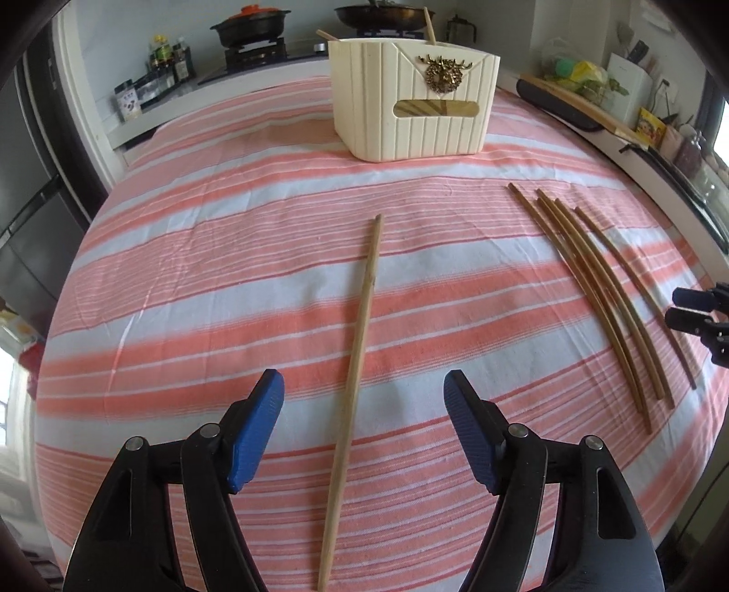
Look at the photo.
Depth of pixel [338, 471] from the viewer?
1) 44.5 cm
2) 11.3 cm
3) 22.4 cm
-> 2
How far off is pixel [325, 281] from whoever took this picture?
1) 37.9 cm
2) 3.6 cm
3) 7.9 cm
4) 17.3 cm
-> 4
How far back from the lens is pixel [474, 235]?
1) 39.8 cm
2) 81.4 cm
3) 19.5 cm
-> 3
depth check: pixel [133, 220] vs pixel [514, 153], which is farther
1) pixel [133, 220]
2) pixel [514, 153]
-> 2
